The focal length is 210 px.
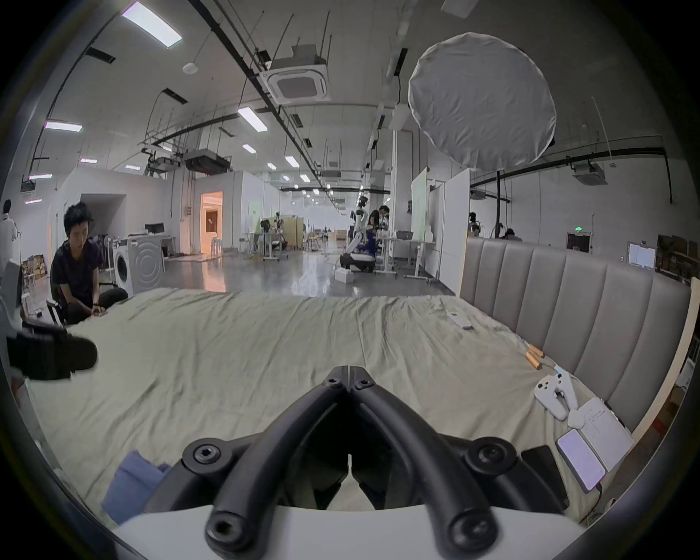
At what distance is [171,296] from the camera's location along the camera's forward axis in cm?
88.7

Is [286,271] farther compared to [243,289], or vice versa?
[286,271]

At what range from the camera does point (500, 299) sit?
2.409ft

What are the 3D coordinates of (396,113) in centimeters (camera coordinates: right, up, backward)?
(97.2, 351.3, -335.7)

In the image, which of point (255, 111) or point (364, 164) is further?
point (364, 164)

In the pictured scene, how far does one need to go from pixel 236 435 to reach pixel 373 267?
3.982 meters

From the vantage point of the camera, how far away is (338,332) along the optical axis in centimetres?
68.7

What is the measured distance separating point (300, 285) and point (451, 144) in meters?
2.793

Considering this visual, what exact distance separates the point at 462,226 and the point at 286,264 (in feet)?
12.965

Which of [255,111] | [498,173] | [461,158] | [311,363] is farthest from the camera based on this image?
[255,111]

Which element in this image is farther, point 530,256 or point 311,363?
point 530,256

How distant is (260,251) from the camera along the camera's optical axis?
6.221 m

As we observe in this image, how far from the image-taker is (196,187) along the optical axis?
5817 mm

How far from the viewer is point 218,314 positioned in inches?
29.45

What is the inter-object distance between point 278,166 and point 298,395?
841.9cm

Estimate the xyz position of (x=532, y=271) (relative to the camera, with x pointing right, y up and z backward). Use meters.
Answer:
(0.656, 0.033, -0.555)

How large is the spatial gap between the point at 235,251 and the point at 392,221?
5.207 metres

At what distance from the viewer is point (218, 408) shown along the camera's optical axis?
12.11 inches

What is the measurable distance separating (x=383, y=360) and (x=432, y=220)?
12.817ft

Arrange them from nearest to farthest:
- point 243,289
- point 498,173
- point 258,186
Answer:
1. point 498,173
2. point 243,289
3. point 258,186

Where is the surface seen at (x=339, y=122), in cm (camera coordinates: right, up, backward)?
(-36.6, 523.9, -558.9)

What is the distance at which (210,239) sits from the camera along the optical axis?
634.5 centimetres

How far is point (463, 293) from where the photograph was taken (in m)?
1.042
